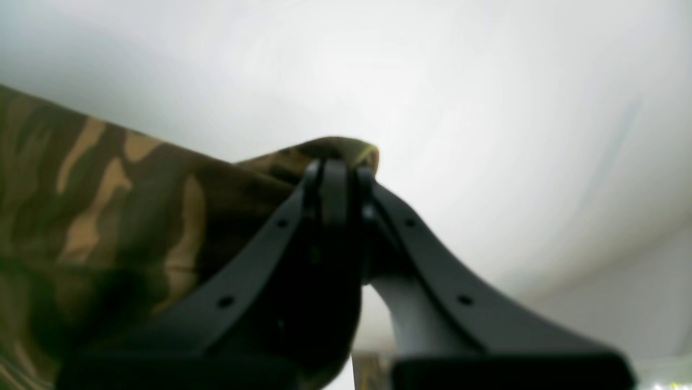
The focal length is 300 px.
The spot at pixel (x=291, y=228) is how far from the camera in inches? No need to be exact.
3
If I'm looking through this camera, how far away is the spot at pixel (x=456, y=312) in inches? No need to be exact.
2
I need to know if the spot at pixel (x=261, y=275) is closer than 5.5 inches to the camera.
Yes.
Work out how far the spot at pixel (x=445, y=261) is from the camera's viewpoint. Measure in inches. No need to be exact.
3
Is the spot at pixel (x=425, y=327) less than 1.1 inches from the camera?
No.
